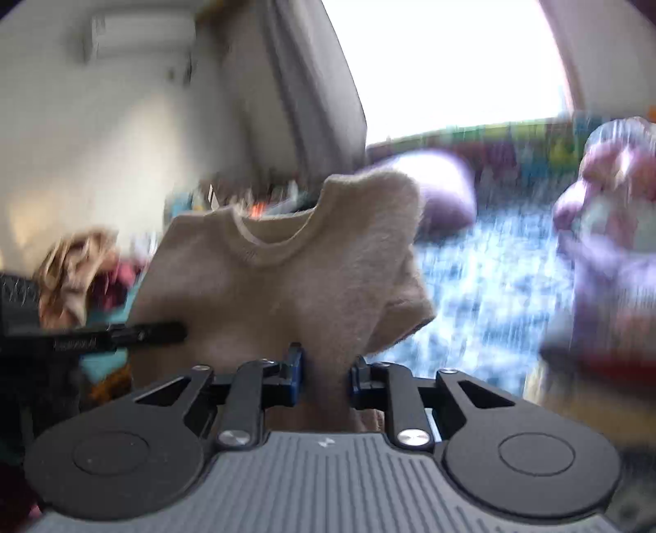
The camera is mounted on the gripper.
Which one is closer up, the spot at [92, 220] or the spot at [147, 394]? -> spot at [147, 394]
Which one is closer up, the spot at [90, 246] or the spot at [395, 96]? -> spot at [90, 246]
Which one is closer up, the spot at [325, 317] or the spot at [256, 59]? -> spot at [325, 317]
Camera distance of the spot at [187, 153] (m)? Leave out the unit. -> 1.78
